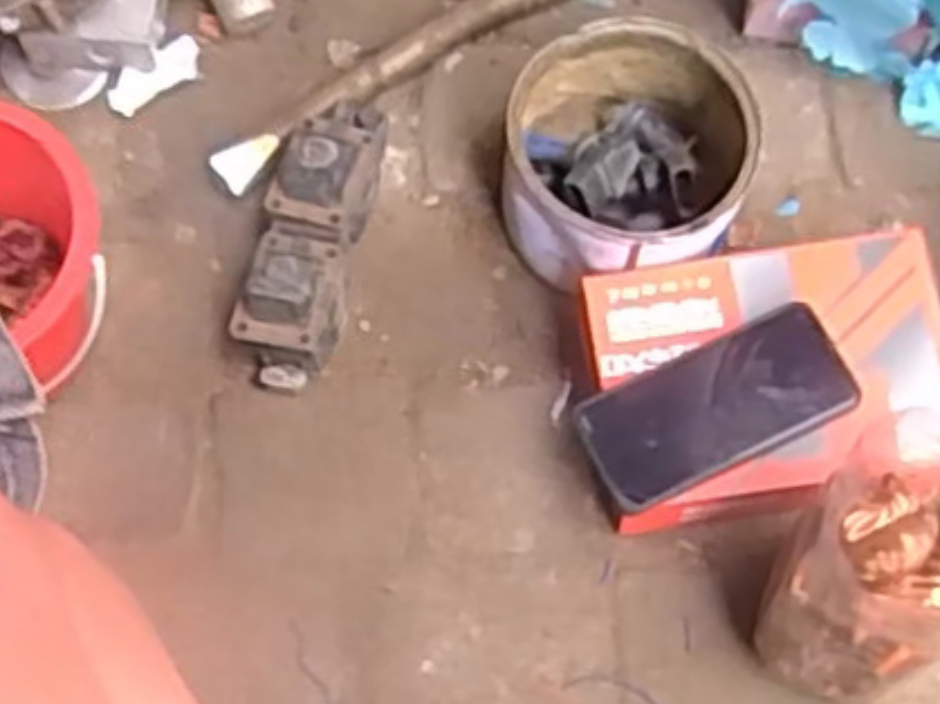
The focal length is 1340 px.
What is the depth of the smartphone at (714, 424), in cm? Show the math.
Edges: (590, 467), (839, 352)
True size parallel to the image plane ≈ 16.1 cm
Apparent size = sqrt((839 - 590)^2 + (467 - 352)^2) = 274 px
Depth = focal length * true size / apparent size = 1340 * 16.1 / 274 = 78.7 cm
